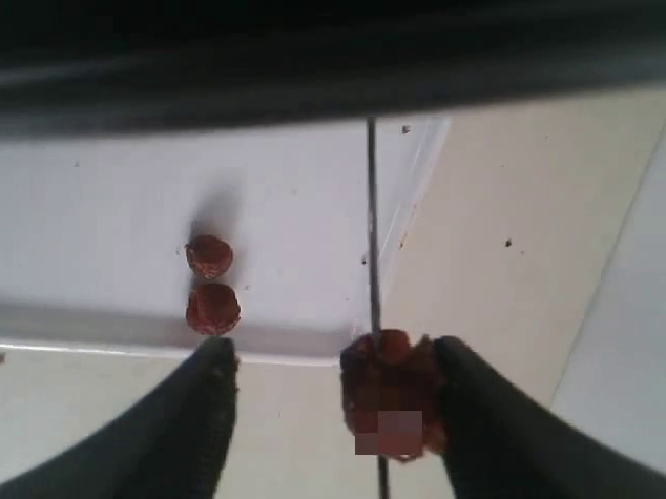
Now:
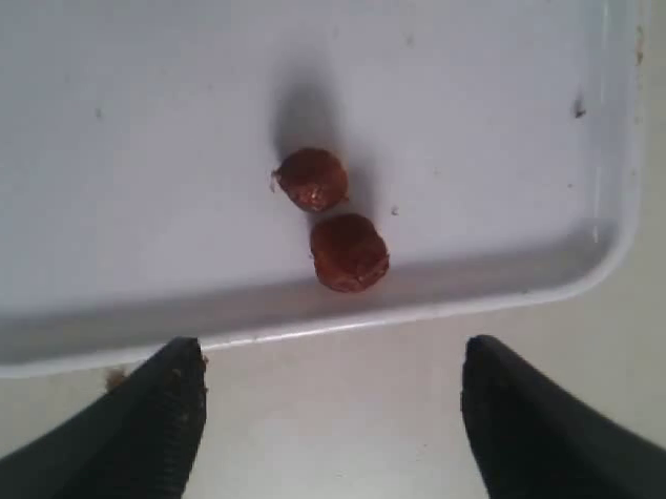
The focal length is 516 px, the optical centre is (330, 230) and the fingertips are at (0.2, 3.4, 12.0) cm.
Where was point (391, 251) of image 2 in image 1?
[240, 315]
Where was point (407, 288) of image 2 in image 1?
[244, 340]
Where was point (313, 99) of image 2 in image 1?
[223, 207]
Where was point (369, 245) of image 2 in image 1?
[230, 308]
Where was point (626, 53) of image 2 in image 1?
[395, 240]
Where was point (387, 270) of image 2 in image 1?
[234, 326]
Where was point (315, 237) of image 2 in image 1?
[197, 294]
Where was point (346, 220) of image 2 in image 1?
[221, 288]
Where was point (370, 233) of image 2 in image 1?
[232, 300]
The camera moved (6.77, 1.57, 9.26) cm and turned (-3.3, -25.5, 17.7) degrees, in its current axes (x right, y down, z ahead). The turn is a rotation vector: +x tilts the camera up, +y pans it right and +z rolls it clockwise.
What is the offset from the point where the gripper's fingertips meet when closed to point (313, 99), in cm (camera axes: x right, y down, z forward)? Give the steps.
Match in image 1: (223, 207)
Lens distortion: small
Without the rotation = (223, 207) rotated by (3.3, 25.5, -17.7) degrees = (446, 175)
Shift in x = 446 − 313 = 133 px
Pixels from centre = 446 − 330 = 116 px
Depth = (focal length × move right − pixels from centre × move ahead) / shift = (516 × 6.77 − 116 × 9.26) / 133 = (3493.32 − 1074.16) / 133 = 2419.16 / 133 = 18.2 cm
Right of the camera = (x − centre x) × depth / focal length = (313 − 330) × 18.2 / 516 = -0.6 cm
Down from the camera = (y − centre y) × depth / focal length = (99 − 230) × 18.2 / 516 = -4.6 cm
From the fingertips = (right, down, depth) − fingertips = (-0.6, -4.6, 18.2) − (0.2, 3.4, 12.0) = (-0.8, -8.0, 6.2) cm
Between the fingers? no
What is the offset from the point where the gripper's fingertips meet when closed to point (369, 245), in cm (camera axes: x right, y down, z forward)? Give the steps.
Match in image 1: (230, 308)
Lens distortion: small
Without the rotation = (230, 308) rotated by (3.3, 25.5, -17.7) degrees = (485, 270)
Shift in x = 485 − 369 = 116 px
Pixels from centre = 485 − 330 = 155 px
Depth = (focal length × move right − pixels from centre × move ahead) / shift = (516 × 6.77 − 155 × 9.26) / 116 = (3493.32 − 1435.3) / 116 = 2058.02 / 116 = 17.7 cm
Right of the camera = (x − centre x) × depth / focal length = (369 − 330) × 17.7 / 516 = 1.3 cm
Down from the camera = (y − centre y) × depth / focal length = (245 − 230) × 17.7 / 516 = 0.5 cm
From the fingertips = (right, down, depth) − fingertips = (1.3, 0.5, 17.7) − (0.2, 3.4, 12.0) = (1.1, -2.9, 5.7) cm
Between the fingers? no
